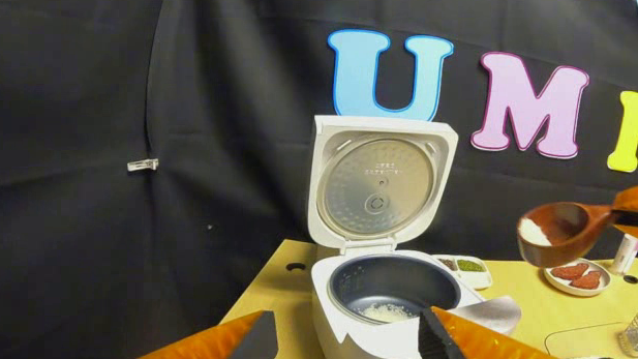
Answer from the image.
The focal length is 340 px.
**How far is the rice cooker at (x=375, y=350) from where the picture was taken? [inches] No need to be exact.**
11 in or so.

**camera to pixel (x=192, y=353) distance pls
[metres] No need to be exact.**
0.10 m.

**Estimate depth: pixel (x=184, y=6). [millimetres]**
The depth is 781 mm.

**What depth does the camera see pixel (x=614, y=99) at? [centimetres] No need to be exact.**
That's 68 cm.

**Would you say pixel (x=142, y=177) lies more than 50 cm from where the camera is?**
Yes.

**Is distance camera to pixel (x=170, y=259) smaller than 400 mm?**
No.

